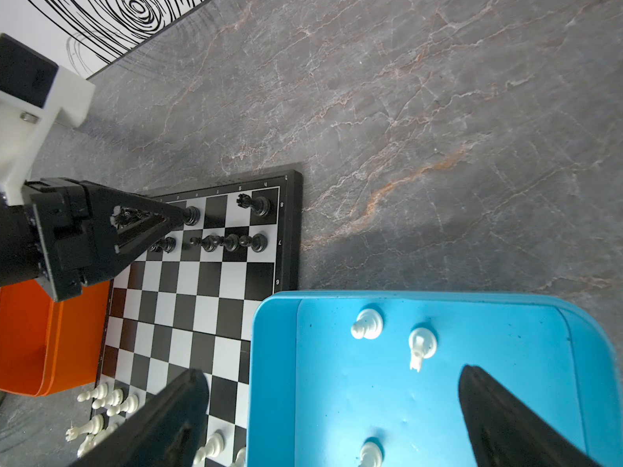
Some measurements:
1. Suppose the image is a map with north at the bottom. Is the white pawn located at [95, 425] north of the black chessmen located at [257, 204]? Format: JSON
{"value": "yes"}
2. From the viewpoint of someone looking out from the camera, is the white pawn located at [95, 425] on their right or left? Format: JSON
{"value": "left"}
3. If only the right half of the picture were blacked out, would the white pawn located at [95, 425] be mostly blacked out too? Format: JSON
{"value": "no"}
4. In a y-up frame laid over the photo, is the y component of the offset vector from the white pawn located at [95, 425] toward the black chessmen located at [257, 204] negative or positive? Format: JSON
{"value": "positive"}
